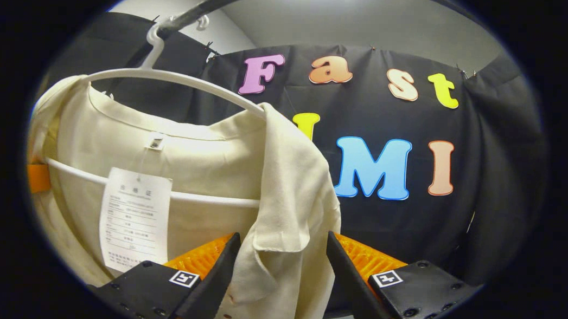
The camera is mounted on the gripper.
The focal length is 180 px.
| the cream shirt at [207, 163] distance from lens | 13.5cm |
| the cream shirt at [207, 163] to the spot at [249, 219] dist | 6.3cm |
| closest between the spot at [332, 123] and the spot at [288, 177] | The spot at [288, 177] |
| sensor-to-spot at [316, 182] distance | 14.2cm |
| camera depth of the spot at [249, 219] | 13.4cm |
| how much farther the spot at [347, 64] is than the spot at [225, 198] | 66.9cm |
| the spot at [225, 198] to the spot at [288, 177] straight line | 5.4cm |
| viewer distance to the spot at [257, 165] | 14.2cm |
